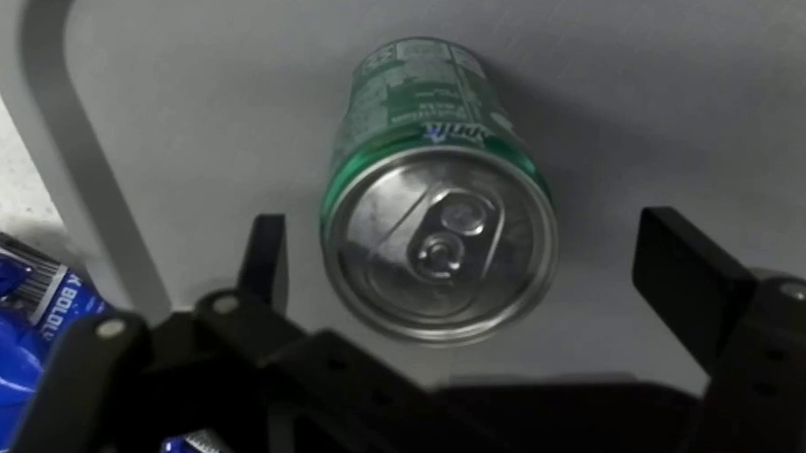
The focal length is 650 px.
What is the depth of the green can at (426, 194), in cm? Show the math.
Real span ≈ 5.2 cm
Edge pixels: (323, 251), (522, 142)
Span in pixels = √((522 - 323)² + (251 - 142)²) = 227 px
Distance = focal length · real span / span in pixels = 650 · 5.2 / 227 = 14.9 cm
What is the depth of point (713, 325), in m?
0.126
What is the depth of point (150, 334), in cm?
11.0
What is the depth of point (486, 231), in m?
0.147
